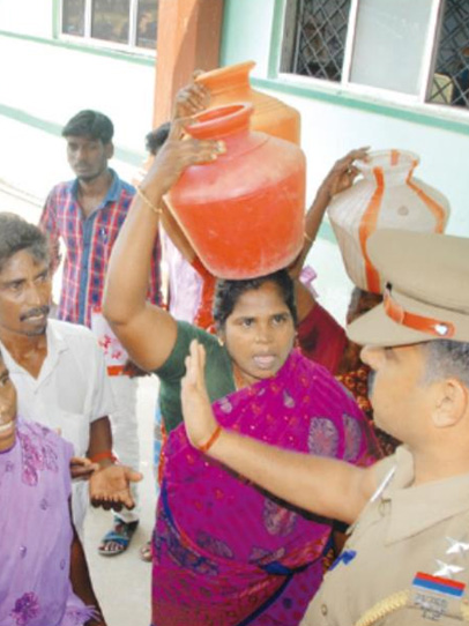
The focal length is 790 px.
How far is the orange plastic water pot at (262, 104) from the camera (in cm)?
252.1
